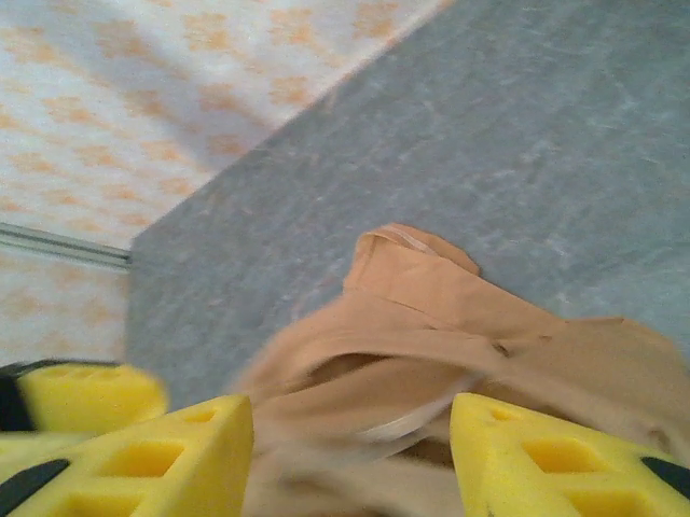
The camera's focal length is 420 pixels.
Am I right that the surface at <171, 354> is closer to the camera than the surface at <267, 57>, or not? Return JSON.

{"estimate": false}

I want to know how far the surface at <204, 288> is from the camera. Give it in centimeters. Return JSON.

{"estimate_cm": 64.3}

Estimate the camera's range to the surface at <672, 343>. Give it in centimeters. Return JSON.

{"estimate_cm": 27.3}

Work out how far the surface at <22, 64> is from the camera's viewpoint. Give it in centimeters. Return JSON.

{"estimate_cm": 46.6}

does the surface at <214, 24> exceed 30 cm in distance from the camera
Return JSON.

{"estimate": true}

Camera-to-surface at <183, 64> range (centimeters)? Return JSON.

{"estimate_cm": 49.4}

I'd like to know the distance between the surface at <672, 343> and the surface at <183, 64>. Give it in centimeters. Return JSON.

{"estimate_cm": 54.3}

